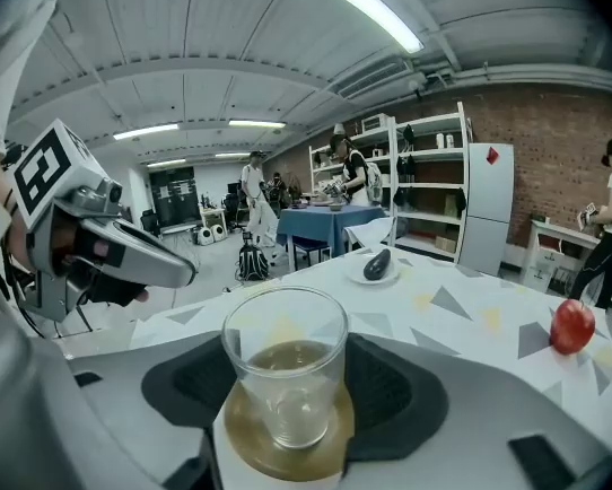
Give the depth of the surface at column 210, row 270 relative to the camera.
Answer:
2.23 meters
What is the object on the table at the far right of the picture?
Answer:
a red apple
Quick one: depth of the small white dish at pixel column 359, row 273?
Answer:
0.38 meters
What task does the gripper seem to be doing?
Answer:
picking up or placing a glass cup
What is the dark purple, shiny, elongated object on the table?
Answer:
an eggplant
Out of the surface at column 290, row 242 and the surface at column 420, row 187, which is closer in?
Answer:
The surface at column 290, row 242
